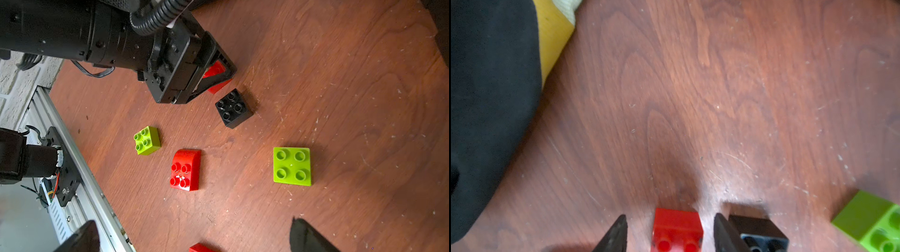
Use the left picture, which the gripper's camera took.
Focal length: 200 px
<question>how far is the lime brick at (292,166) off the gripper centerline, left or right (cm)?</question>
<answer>right: 8.7 cm</answer>
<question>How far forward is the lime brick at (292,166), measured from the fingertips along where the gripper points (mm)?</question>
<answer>around 85 mm</answer>
